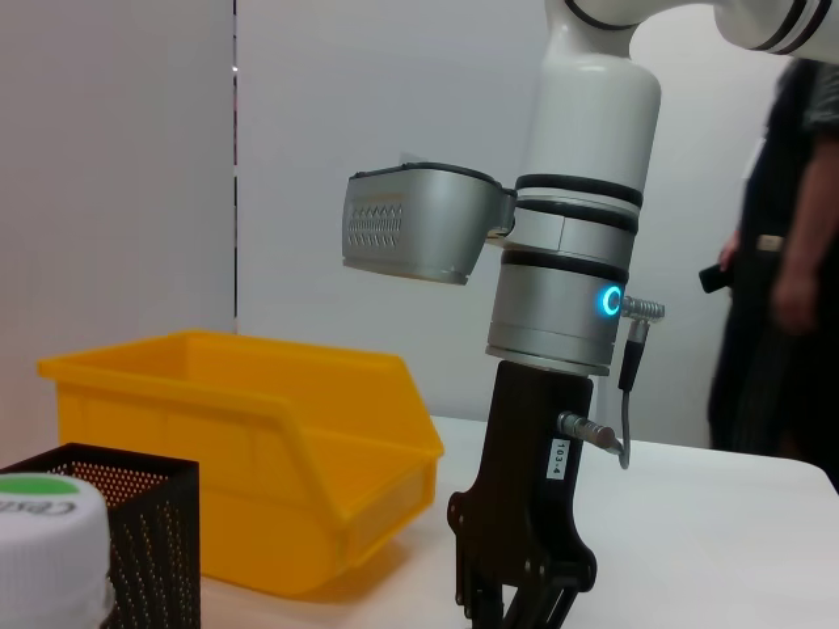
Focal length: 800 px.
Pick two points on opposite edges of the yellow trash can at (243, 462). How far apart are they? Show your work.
True size: about 23.7 cm
Edges: (60, 438), (434, 488)
Size in pixels = sqrt((434 - 60)^2 + (488 - 438)^2) = 377 px
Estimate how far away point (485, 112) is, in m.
0.800
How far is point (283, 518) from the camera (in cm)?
43.8
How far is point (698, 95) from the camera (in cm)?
91.1
